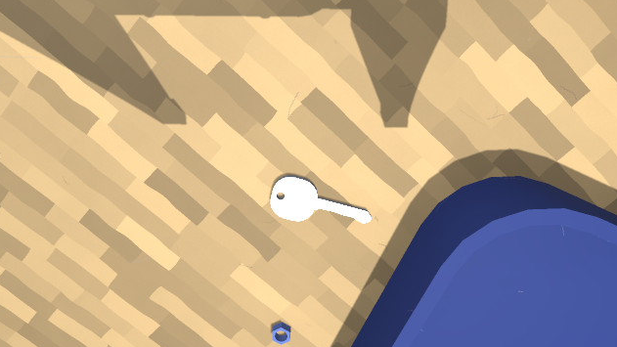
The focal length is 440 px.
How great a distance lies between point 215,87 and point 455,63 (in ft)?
0.359

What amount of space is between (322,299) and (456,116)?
0.382ft

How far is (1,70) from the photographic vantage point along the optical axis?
206 mm

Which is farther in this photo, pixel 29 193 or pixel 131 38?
pixel 29 193

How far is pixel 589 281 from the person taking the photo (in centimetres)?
22.2

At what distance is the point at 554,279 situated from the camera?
0.222 meters

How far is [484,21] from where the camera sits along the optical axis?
19.0cm

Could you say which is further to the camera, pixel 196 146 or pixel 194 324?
pixel 194 324

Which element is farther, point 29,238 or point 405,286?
point 29,238

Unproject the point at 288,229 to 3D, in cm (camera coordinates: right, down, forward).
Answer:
(-1.0, 2.8, 22.4)

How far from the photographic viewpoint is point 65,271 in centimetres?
23.7

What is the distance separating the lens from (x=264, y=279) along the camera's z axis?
0.233 metres

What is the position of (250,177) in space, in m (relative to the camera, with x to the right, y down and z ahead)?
(-0.028, 0.002, 0.216)

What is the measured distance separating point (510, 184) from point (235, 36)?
14.2cm

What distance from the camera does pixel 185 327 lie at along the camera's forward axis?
244mm

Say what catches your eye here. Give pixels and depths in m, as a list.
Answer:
- nut (279, 337): 0.241 m
- key (308, 201): 0.215 m

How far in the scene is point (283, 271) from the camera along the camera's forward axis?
231 millimetres

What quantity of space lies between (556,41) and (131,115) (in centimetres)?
19.6
